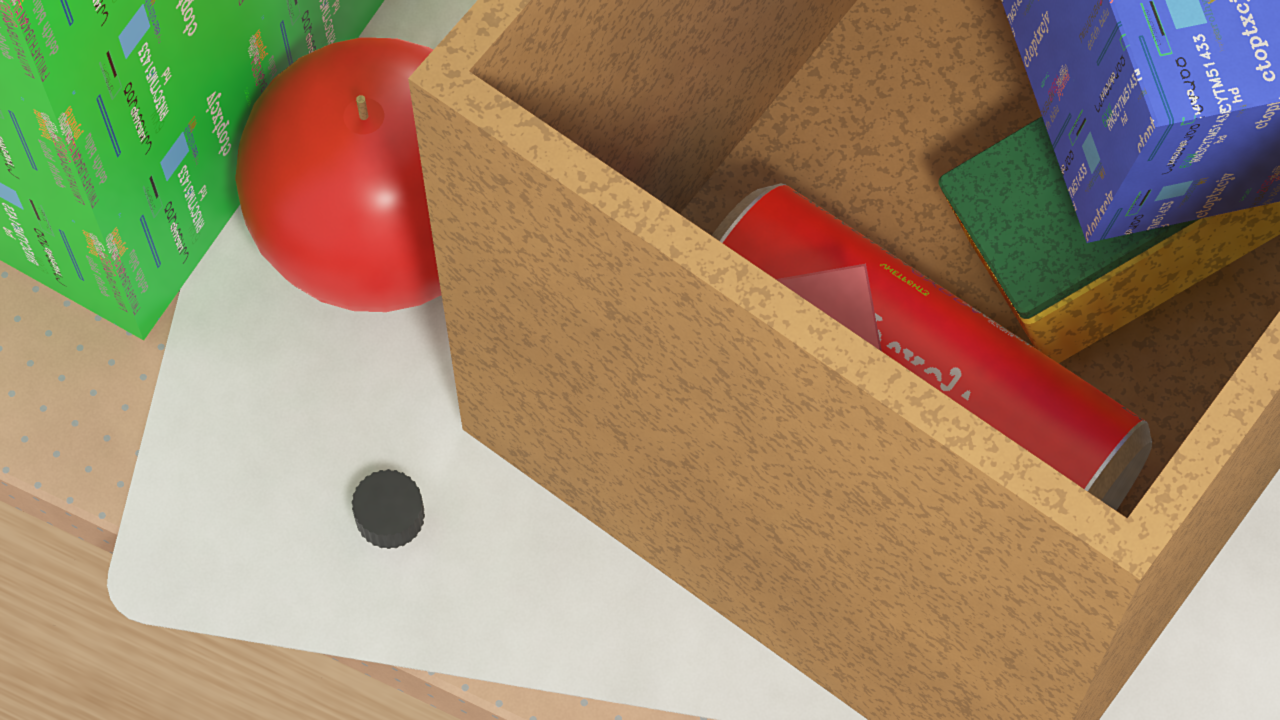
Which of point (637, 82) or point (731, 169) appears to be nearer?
point (637, 82)

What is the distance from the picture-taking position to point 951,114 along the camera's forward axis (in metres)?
0.923

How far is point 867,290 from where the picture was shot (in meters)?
0.806

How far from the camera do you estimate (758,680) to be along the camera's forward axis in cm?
85.6

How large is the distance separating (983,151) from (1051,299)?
0.180ft

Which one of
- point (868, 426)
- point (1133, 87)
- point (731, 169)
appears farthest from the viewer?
point (731, 169)

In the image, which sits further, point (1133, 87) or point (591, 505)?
point (591, 505)

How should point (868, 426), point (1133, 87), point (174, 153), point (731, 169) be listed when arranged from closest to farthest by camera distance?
1. point (868, 426)
2. point (1133, 87)
3. point (174, 153)
4. point (731, 169)

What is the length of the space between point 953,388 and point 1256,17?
0.133 meters

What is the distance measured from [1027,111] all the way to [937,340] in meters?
0.120

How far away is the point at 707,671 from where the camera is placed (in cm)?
85.7

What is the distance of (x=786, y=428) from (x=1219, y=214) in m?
0.202

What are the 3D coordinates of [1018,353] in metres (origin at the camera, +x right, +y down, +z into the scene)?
(0.106, -0.002, 0.837)

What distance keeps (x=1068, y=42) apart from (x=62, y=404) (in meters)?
0.316

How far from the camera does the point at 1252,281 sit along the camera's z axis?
0.901 meters

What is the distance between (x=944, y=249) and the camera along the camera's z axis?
0.905 meters

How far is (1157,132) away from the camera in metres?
0.761

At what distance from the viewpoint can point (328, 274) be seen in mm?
853

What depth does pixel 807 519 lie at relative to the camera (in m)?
0.746

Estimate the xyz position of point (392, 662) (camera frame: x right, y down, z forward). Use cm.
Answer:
(-7.1, 8.7, 85.8)

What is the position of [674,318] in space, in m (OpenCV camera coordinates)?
(0.008, -0.010, 0.694)

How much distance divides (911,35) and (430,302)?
6.82 inches

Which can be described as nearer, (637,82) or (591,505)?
(637,82)
